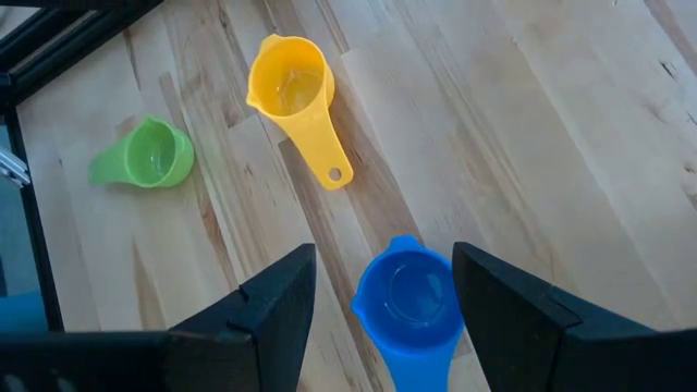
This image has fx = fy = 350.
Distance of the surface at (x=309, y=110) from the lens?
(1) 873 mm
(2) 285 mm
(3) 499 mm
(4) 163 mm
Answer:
2
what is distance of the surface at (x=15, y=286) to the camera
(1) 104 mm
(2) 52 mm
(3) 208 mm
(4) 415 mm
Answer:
4
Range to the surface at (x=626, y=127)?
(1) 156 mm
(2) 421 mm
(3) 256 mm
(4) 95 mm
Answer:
3
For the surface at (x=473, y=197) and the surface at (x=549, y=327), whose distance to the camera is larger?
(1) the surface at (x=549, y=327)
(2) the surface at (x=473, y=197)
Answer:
2
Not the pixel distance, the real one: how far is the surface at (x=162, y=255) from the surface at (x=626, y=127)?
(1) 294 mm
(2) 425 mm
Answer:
2
